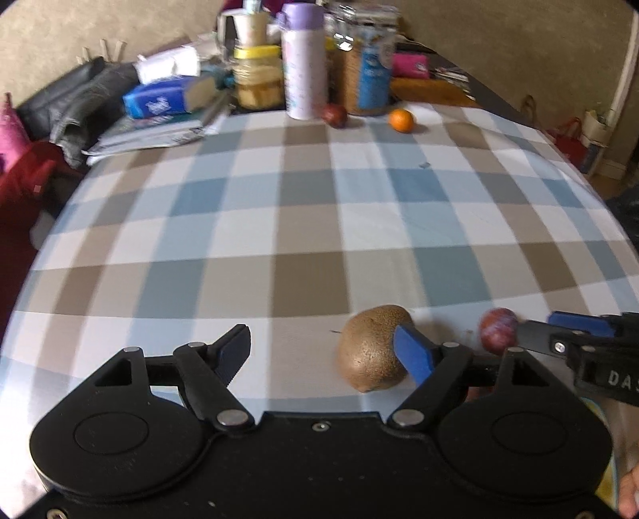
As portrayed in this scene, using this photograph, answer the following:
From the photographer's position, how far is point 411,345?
117 mm

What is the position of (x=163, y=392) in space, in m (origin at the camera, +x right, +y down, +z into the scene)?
(-0.118, 0.098, 0.182)

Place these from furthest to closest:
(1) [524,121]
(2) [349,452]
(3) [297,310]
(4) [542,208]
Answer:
(1) [524,121] > (4) [542,208] > (3) [297,310] > (2) [349,452]

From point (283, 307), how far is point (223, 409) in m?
0.174

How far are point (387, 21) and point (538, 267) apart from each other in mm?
391

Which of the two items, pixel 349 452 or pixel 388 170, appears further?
pixel 388 170

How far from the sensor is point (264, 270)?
0.846ft

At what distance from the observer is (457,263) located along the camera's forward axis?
0.260 metres

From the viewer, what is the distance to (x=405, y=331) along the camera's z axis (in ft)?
0.415

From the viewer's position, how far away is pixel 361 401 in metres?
0.188

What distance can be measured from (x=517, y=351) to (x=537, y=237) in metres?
0.274

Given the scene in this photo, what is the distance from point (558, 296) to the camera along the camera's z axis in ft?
0.757

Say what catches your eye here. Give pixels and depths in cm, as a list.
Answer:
- kiwi [369, 347]: 16.1 cm
- lilac-capped bottle [303, 60]: 36.3 cm
- blue label [366, 72]: 38.1 cm
- yellow-lidded jar [257, 76]: 42.1 cm
- dark red fruit [334, 116]: 40.0 cm
- orange [401, 119]: 39.6 cm

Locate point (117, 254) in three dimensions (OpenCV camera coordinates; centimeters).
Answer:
(-22.7, -0.6, 27.3)

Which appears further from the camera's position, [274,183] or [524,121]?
[524,121]

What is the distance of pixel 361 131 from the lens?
0.413m

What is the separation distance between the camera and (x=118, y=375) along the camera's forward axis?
0.075 metres

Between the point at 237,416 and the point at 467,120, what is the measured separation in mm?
541
